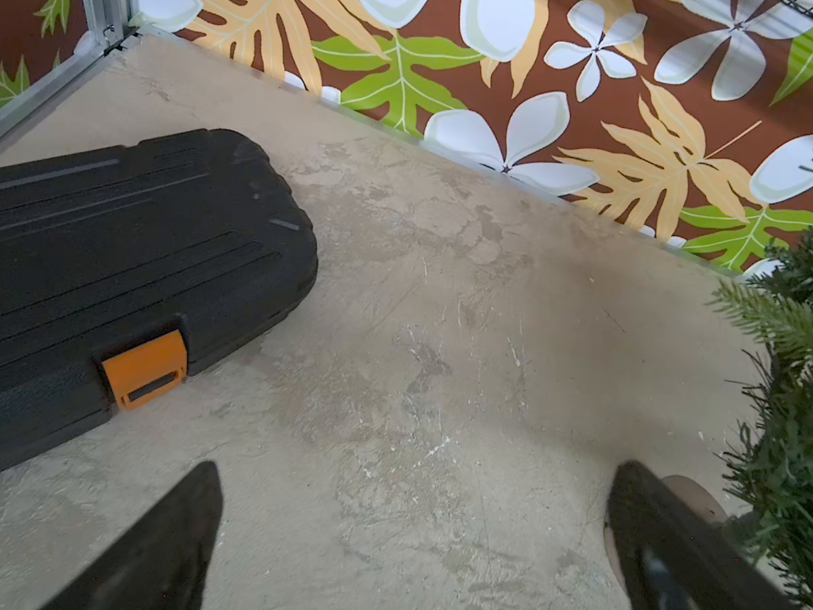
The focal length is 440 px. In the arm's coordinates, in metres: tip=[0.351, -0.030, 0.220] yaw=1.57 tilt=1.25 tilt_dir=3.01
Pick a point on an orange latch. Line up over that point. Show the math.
Orange latch: pixel (147, 366)
Going straight down, the gripper lands at: (277, 604)
Gap right in the picture ≈ -0.094 m
Gap up in the picture ≈ 0.086 m
Picture right, in the arm's axes = (cos(yaw), sin(yaw)) = (cos(1.57), sin(1.57)) = (0.001, 1.000)
Picture up, in the arm's axes = (-sin(yaw), cos(yaw)) = (-1.000, 0.001)
Move = gap right × picture right + gap up × picture up = -0.094 × (0.001, 1.000) + 0.086 × (-1.000, 0.001) = (-0.086, -0.094) m
Target = tip + move = (0.351, -0.030) + (-0.086, -0.094) = (0.265, -0.124) m
Length of the move = √((-0.086)² + (-0.094)²) = 0.127 m
Lined up to begin with (within 0.02 m)? 0.127 ≥ 0.02, so no
